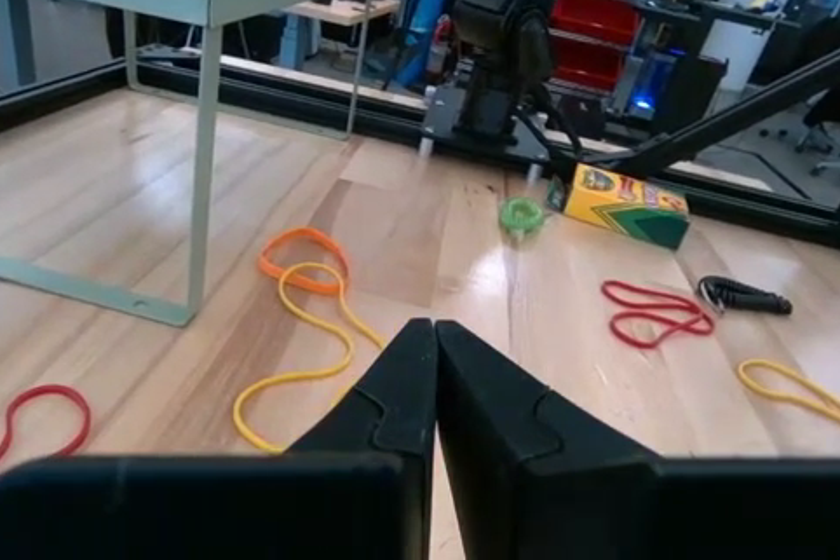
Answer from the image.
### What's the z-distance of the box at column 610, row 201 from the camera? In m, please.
It's about 0.467 metres away.

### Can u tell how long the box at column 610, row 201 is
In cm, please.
I'd put the box at column 610, row 201 at 12.5 centimetres.

